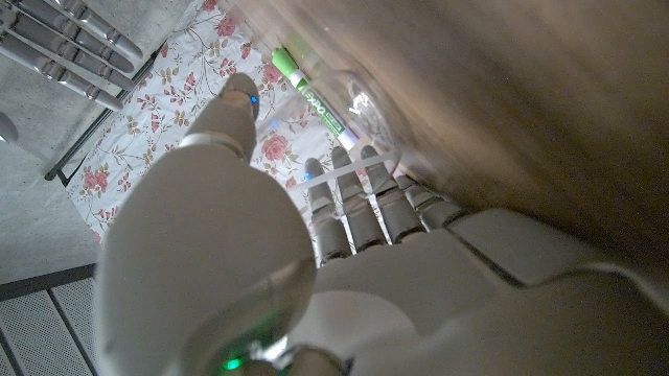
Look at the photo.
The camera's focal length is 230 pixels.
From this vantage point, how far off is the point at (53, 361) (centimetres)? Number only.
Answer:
104.0
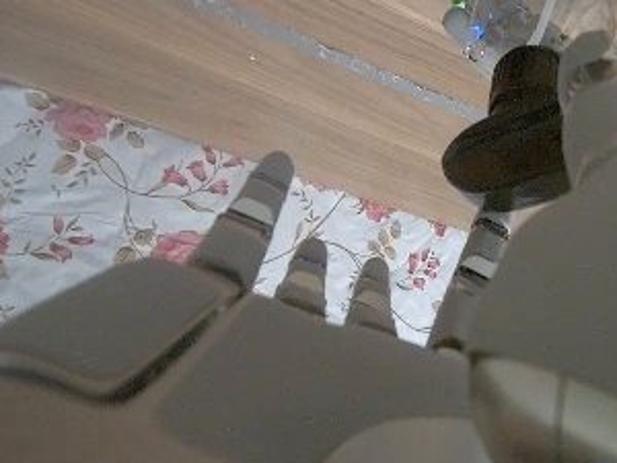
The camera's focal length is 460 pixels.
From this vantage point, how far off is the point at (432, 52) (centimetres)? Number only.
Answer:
35.1
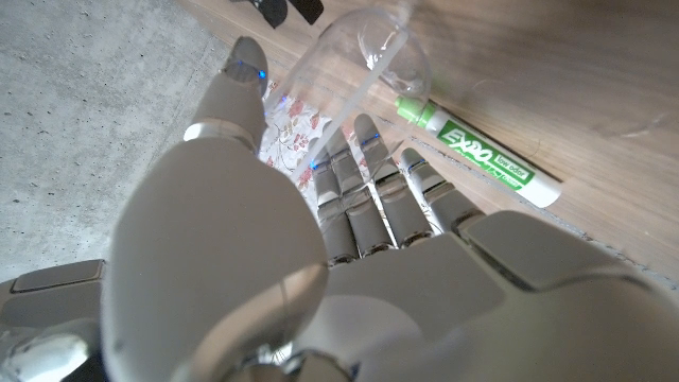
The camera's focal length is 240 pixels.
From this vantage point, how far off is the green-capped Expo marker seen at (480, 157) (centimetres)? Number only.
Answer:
16.2
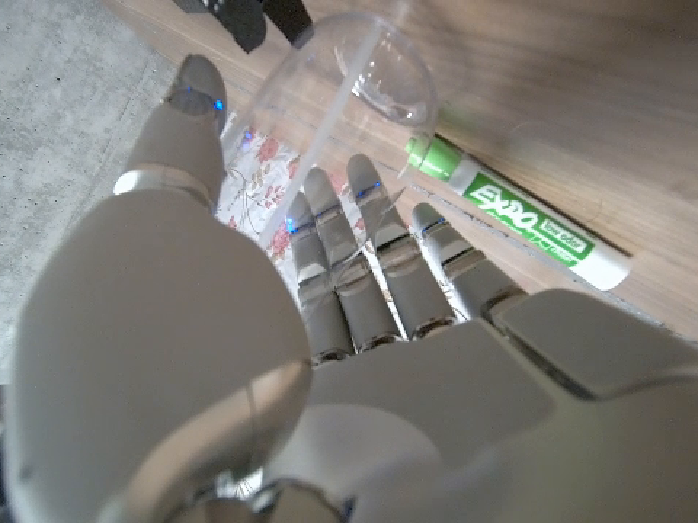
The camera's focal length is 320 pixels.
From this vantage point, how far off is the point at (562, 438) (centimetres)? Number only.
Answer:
5.1
